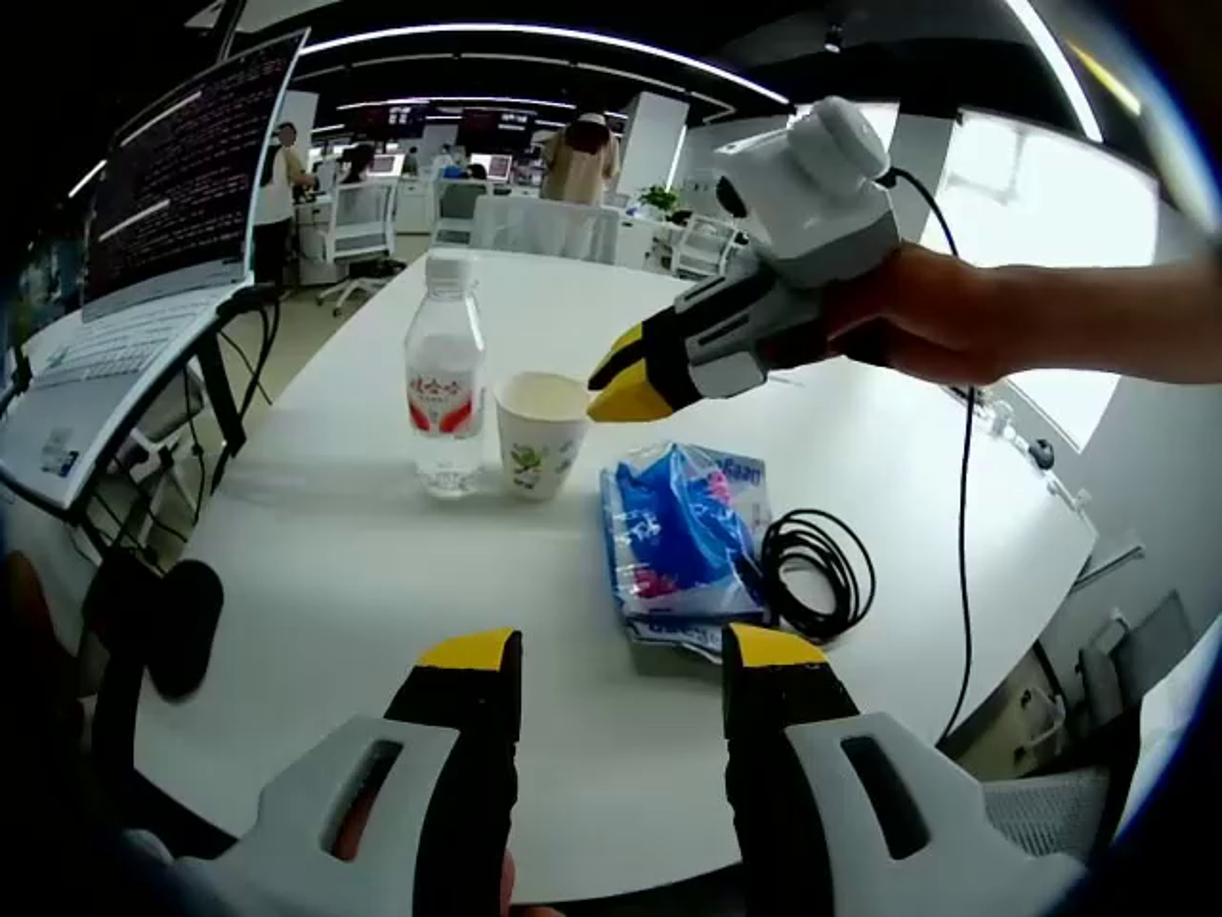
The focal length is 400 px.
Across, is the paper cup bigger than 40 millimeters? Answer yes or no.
Yes.
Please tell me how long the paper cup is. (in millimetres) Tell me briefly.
97 millimeters.
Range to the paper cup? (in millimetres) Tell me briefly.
Maybe 258 millimeters.
